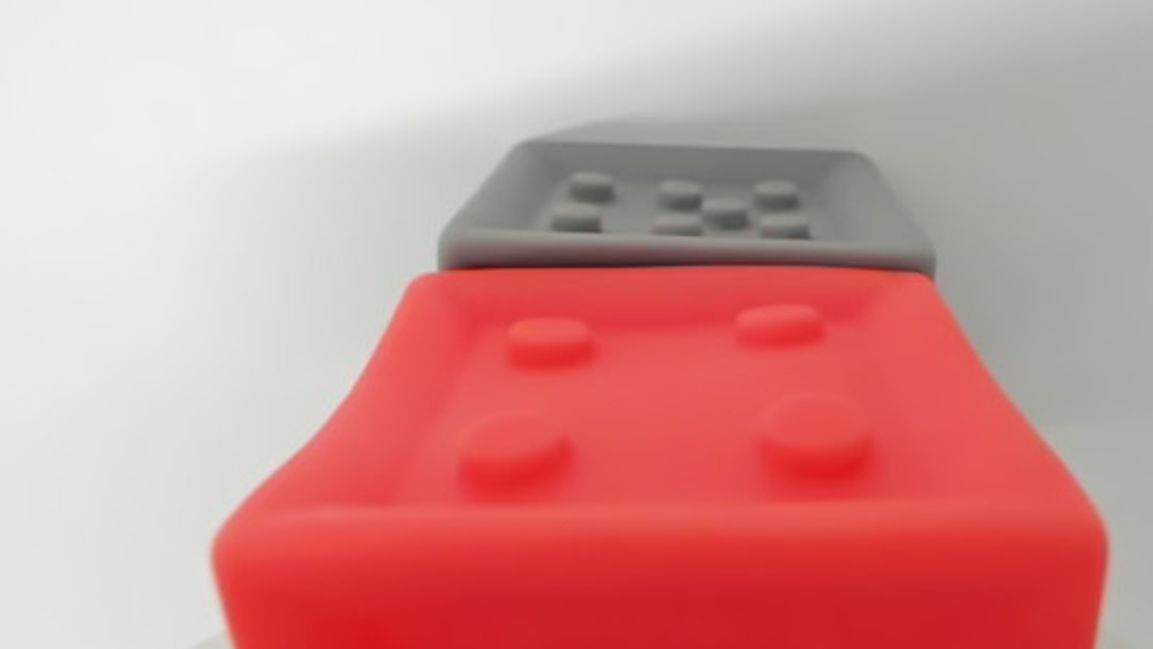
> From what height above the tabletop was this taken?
about 16.2 centimetres
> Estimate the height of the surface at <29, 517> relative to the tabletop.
about 0.0 centimetres
